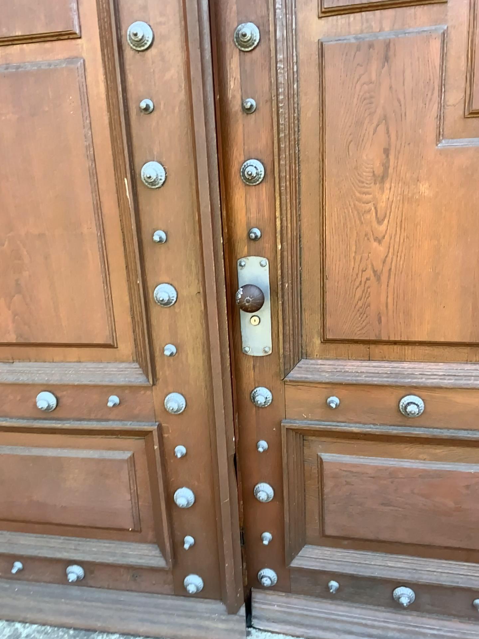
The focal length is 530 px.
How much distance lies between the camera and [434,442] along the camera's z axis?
1.40 m

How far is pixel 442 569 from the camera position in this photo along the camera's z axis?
1.50 m

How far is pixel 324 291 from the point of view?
138cm

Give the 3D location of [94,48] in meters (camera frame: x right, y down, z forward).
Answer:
(-0.34, -0.64, 1.25)

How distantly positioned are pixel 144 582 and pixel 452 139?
1.52 m

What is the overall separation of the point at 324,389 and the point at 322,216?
46cm

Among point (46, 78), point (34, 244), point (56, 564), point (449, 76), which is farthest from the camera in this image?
point (56, 564)

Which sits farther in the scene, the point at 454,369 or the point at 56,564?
the point at 56,564

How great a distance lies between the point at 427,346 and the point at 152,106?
35.4 inches

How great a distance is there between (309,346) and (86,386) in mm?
633

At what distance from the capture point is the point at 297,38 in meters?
1.22

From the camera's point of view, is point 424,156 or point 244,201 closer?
point 424,156

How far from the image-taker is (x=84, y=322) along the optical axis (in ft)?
4.79

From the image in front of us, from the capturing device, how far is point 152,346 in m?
1.45

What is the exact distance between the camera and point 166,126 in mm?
1270

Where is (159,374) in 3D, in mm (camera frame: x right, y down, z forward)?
(-219, 150, 1460)

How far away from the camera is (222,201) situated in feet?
4.35

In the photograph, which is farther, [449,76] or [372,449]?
[372,449]

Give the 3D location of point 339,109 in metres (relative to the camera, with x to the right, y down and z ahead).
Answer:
(0.23, -0.49, 1.24)

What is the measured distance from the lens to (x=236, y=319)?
56.7 inches

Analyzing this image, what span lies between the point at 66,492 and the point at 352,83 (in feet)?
4.55

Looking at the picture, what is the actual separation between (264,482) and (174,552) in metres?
0.35

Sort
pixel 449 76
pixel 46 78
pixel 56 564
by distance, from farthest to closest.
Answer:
pixel 56 564 > pixel 46 78 > pixel 449 76
